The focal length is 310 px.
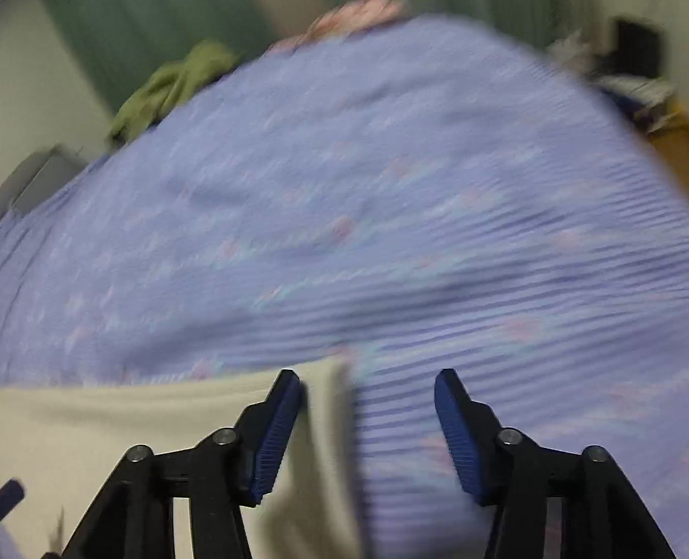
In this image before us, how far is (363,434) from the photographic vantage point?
11.9 cm

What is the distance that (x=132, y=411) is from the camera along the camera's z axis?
142mm

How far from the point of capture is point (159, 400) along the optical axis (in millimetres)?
146

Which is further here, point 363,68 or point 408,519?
point 363,68

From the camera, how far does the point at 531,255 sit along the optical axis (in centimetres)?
14.4

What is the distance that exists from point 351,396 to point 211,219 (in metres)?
0.19

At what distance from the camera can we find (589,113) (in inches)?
8.45

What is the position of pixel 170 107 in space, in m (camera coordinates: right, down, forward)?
(-0.550, -0.536, 0.765)

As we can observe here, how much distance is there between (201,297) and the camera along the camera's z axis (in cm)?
19.3

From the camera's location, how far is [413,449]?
0.11m

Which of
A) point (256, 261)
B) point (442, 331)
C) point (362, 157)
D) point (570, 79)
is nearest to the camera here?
point (442, 331)

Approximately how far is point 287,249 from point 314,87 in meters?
0.34

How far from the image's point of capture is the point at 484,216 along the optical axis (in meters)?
0.17

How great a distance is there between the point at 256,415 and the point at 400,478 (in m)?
0.06

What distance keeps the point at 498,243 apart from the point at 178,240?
9.66 inches

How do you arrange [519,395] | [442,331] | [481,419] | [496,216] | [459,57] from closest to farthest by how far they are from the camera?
[481,419] < [519,395] < [442,331] < [496,216] < [459,57]

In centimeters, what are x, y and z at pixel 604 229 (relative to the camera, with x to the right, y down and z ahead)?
(15.4, -3.2, 13.9)

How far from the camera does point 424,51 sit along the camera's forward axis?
419 millimetres

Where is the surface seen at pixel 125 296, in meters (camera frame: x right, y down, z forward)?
(-0.194, 0.013, 0.229)

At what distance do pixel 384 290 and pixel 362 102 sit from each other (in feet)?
0.84

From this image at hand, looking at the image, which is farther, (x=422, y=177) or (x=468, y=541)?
(x=422, y=177)

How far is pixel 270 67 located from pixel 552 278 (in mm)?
798

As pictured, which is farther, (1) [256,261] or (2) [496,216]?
(1) [256,261]
